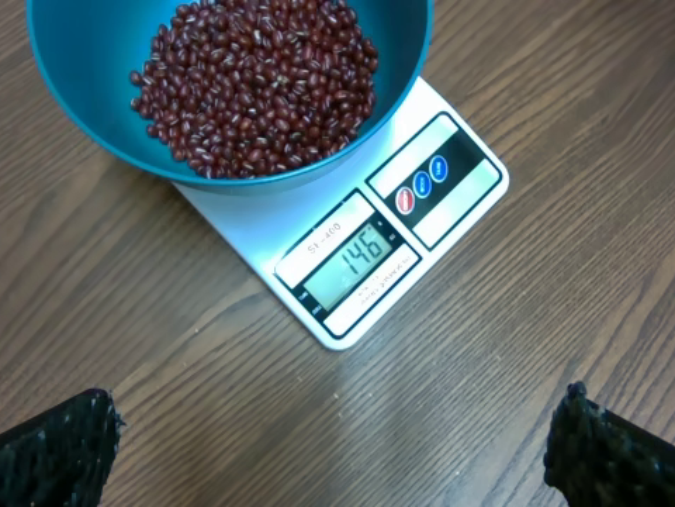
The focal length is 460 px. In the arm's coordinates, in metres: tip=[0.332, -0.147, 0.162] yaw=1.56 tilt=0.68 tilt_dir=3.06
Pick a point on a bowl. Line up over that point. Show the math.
Bowl: pixel (72, 97)
Going straight down, the gripper lands at: (323, 379)
Error right in the image ≈ -0.106 m
Error up in the image ≈ 0.115 m
Image right, in the arm's axes = (cos(yaw), sin(yaw)) = (cos(1.56), sin(1.56)) = (0.011, 1.000)
Image up, in the arm's axes = (-sin(yaw), cos(yaw)) = (-1.000, 0.011)
Move = error right * image right + error up * image up = -0.106 * (0.011, 1.000) + 0.115 * (-1.000, 0.011) = (-0.116, -0.105) m
Goal = tip + move = (0.332, -0.147) + (-0.116, -0.105) = (0.216, -0.252) m
Distance to move = sqrt((-0.116)^2 + (-0.105)^2) = 0.156 m
Already lined up (within 0.02 m)? 0.156 >= 0.02, so no
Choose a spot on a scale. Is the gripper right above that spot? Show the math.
Scale: pixel (345, 323)
Going straight down, the gripper lands at: (323, 379)
Error right in the image ≈ 0.012 m
Error up in the image ≈ 0.031 m
Image right, in the arm's axes = (cos(yaw), sin(yaw)) = (cos(1.56), sin(1.56)) = (0.011, 1.000)
Image up, in the arm's axes = (-sin(yaw), cos(yaw)) = (-1.000, 0.011)
Move = error right * image right + error up * image up = 0.012 * (0.011, 1.000) + 0.031 * (-1.000, 0.011) = (-0.031, 0.012) m
Goal = tip + move = (0.332, -0.147) + (-0.031, 0.012) = (0.301, -0.135) m
Distance to move = sqrt((-0.031)^2 + 0.012^2) = 0.033 m
Lined up (within 0.02 m)? 0.033 >= 0.02, so no
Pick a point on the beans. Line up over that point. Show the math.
Beans: pixel (258, 78)
Going straight down, the gripper lands at: (323, 379)
Error right in the image ≈ -0.037 m
Error up in the image ≈ 0.150 m
Image right, in the arm's axes = (cos(yaw), sin(yaw)) = (cos(1.56), sin(1.56)) = (0.011, 1.000)
Image up, in the arm's axes = (-sin(yaw), cos(yaw)) = (-1.000, 0.011)
Move = error right * image right + error up * image up = -0.037 * (0.011, 1.000) + 0.150 * (-1.000, 0.011) = (-0.150, -0.035) m
Goal = tip + move = (0.332, -0.147) + (-0.150, -0.035) = (0.182, -0.182) m
Distance to move = sqrt((-0.150)^2 + (-0.035)^2) = 0.154 m
Already lined up (within 0.02 m)? 0.154 >= 0.02, so no
